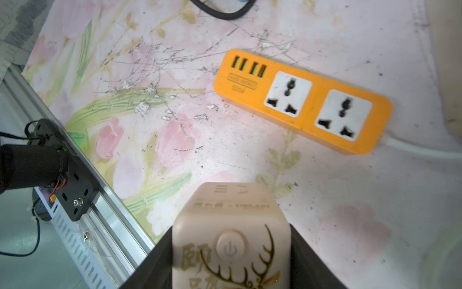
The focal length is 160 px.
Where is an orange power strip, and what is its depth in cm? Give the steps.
Pixel: (336, 113)
Edge pixels: (216, 77), (382, 131)
Span in pixels = sqrt((382 - 216)**2 + (131 - 77)**2) = 175 px
True span ~ 15.8 cm
Depth = focal length * true span / span in pixels = 160 * 15.8 / 175 = 14.4 cm
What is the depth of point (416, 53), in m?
0.153
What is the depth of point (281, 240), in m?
0.072
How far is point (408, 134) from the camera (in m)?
0.150
